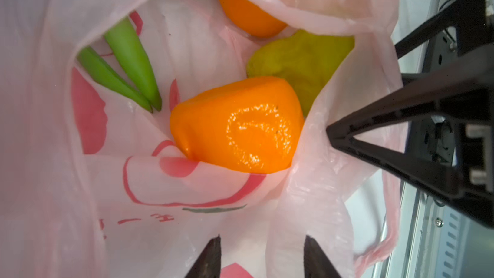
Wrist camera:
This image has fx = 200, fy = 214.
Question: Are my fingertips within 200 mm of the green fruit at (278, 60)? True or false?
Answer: true

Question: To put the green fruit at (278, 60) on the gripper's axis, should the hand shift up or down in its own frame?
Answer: up

